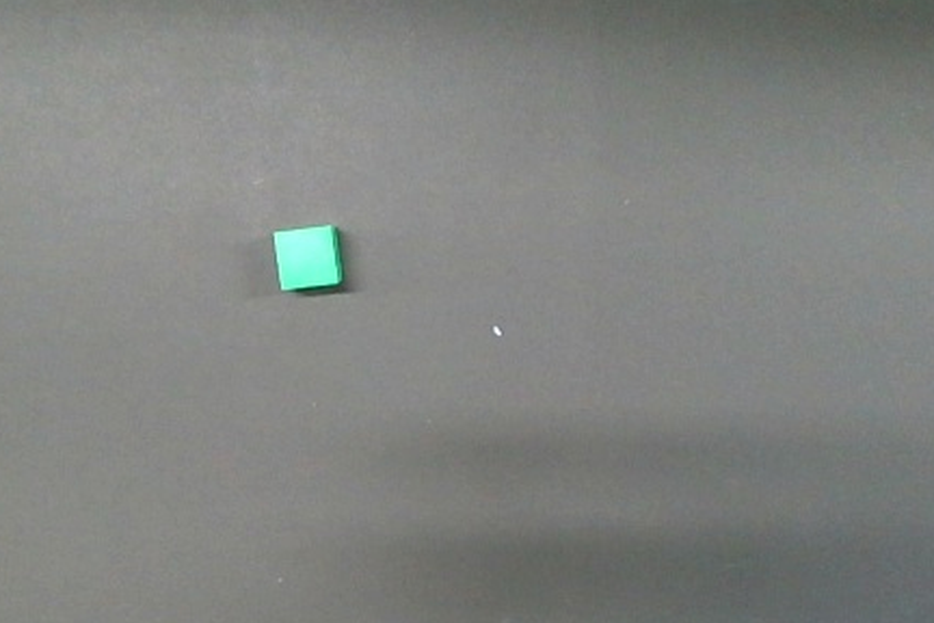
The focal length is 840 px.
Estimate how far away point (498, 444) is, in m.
0.562
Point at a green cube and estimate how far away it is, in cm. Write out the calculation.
Position in the image: (305, 252)
Edge pixels: (278, 262), (341, 254)
Span in pixels = sqrt((341 - 278)**2 + (262 - 254)**2) = 64 px
Actual span ~ 3.8 cm
Depth = focal length * actual span / span in pixels = 840 * 3.8 / 64 = 49.9 cm
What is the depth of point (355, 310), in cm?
54.8
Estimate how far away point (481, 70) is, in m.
0.519
